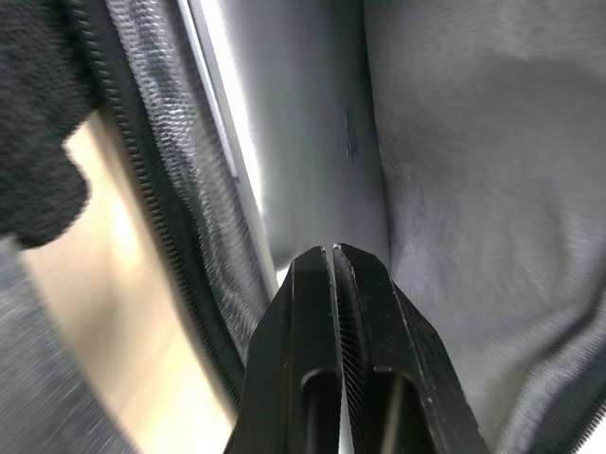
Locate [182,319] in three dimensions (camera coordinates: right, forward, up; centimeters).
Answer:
(-3.2, 10.1, -2.6)

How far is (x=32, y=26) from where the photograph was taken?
0.218 ft

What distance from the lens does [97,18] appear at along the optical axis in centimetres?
6.8

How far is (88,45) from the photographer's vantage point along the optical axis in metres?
0.069

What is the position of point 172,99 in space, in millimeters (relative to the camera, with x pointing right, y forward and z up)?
(-27, 77, 27)

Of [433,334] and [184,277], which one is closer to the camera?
[433,334]

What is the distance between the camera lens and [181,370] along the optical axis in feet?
0.345

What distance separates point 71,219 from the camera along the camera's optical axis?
0.077 m

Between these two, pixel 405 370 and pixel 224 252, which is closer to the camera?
pixel 405 370

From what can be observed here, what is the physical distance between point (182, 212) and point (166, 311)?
0.029 metres

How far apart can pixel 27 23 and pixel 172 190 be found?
4.0 centimetres

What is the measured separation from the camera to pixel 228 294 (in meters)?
0.100

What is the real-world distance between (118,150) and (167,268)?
0.031 m

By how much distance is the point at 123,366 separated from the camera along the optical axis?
0.093 metres

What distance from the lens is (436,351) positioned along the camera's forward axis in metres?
0.063

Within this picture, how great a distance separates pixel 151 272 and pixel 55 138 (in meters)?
0.038
